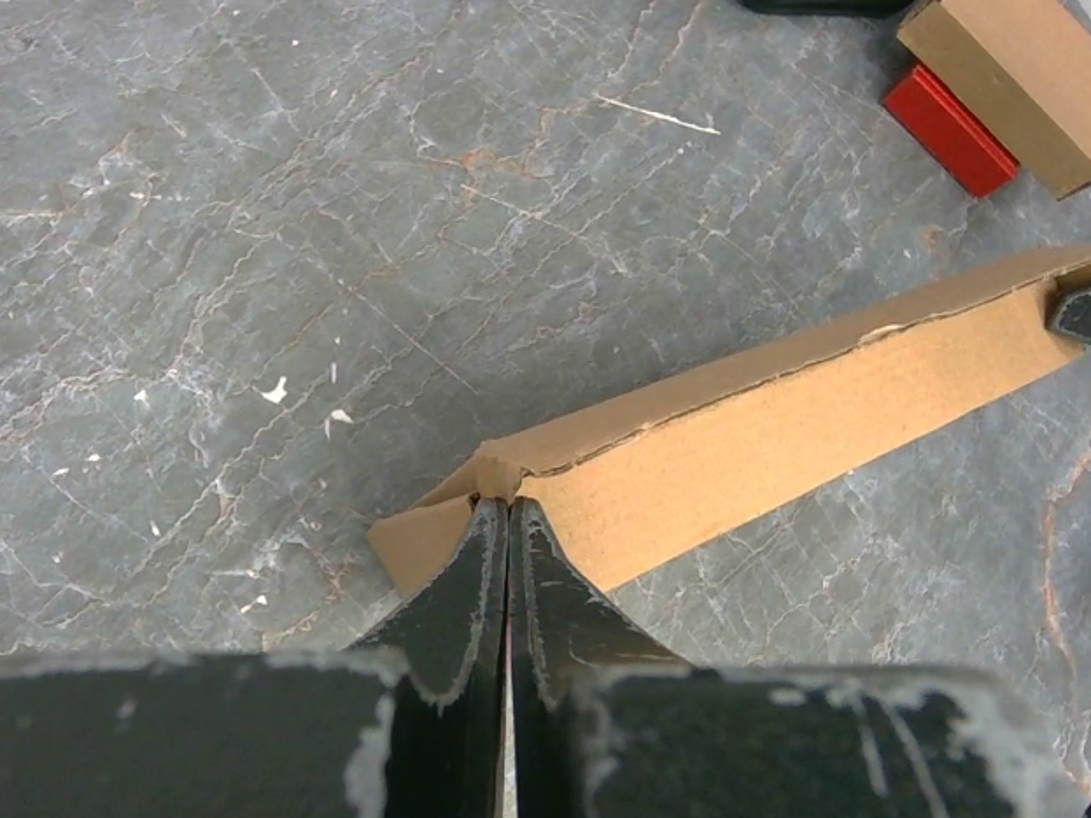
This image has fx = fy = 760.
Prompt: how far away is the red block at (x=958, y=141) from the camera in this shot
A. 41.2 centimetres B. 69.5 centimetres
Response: A.

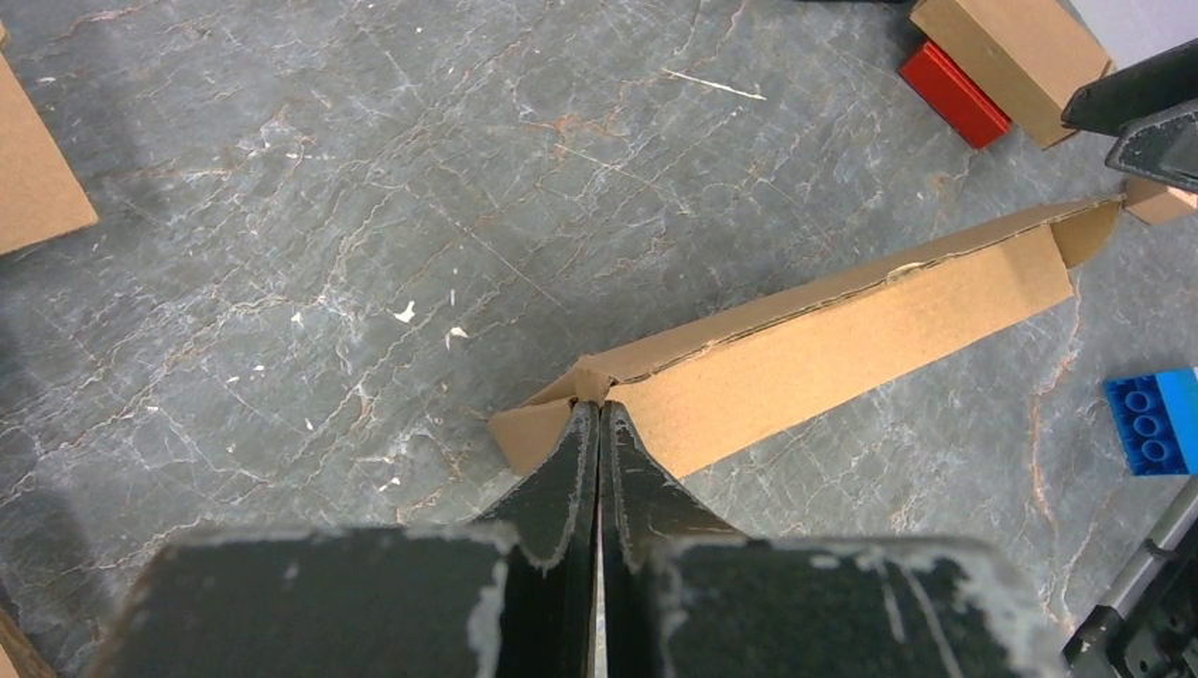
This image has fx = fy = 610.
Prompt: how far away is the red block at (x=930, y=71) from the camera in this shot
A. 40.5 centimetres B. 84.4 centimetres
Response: A.

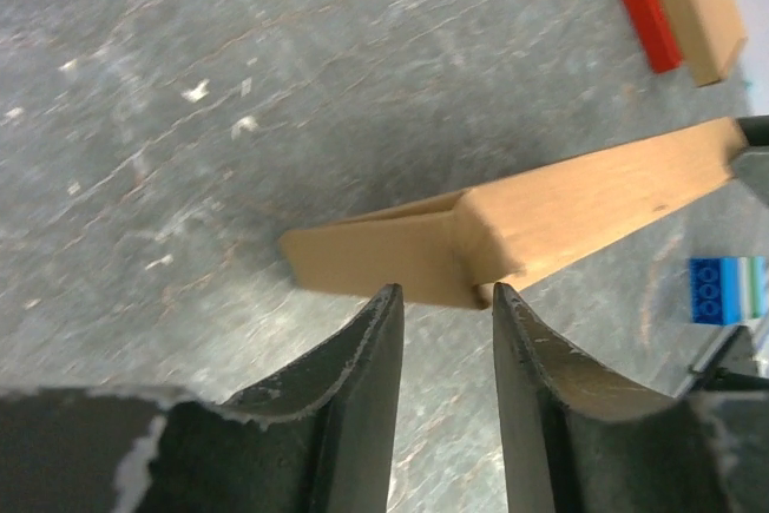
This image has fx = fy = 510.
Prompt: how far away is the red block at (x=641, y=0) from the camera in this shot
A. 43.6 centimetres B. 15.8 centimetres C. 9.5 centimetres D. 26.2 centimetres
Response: A.

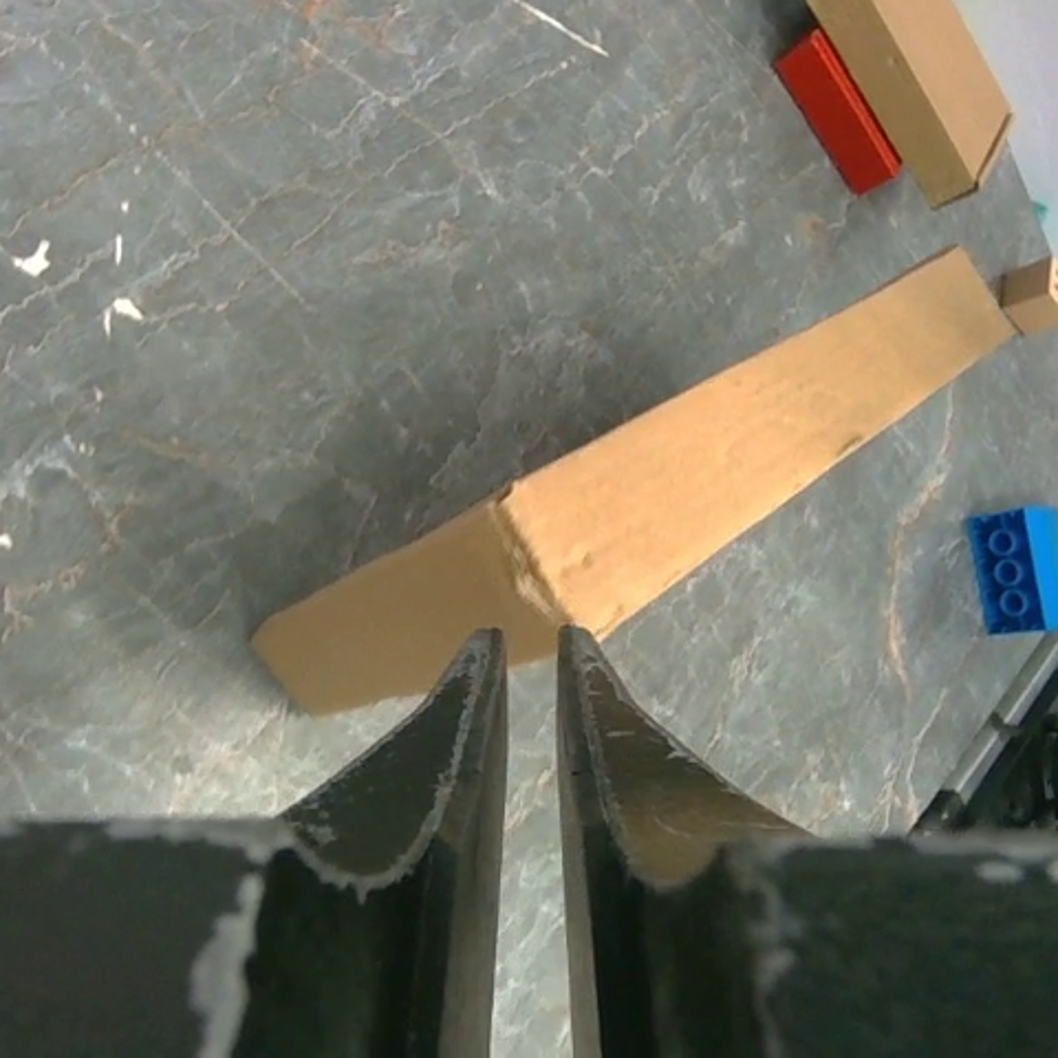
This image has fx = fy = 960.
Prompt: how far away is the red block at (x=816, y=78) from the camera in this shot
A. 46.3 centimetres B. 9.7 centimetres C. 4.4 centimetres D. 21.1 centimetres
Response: A.

